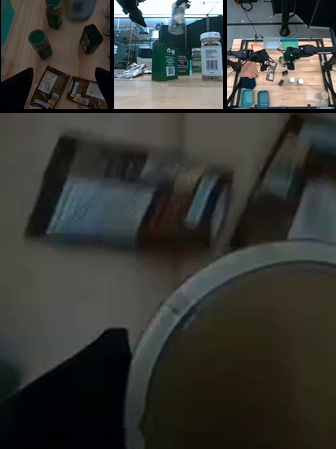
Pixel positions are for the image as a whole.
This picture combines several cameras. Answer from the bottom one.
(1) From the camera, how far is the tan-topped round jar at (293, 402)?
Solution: That's 9.1 centimetres.
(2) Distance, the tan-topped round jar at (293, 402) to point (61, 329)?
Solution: About 29.2 centimetres apart.
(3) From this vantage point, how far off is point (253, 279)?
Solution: Roughly 9.4 centimetres from the viewpoint.
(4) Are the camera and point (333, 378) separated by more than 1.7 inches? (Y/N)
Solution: Y
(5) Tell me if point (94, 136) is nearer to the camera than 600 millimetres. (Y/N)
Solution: Y
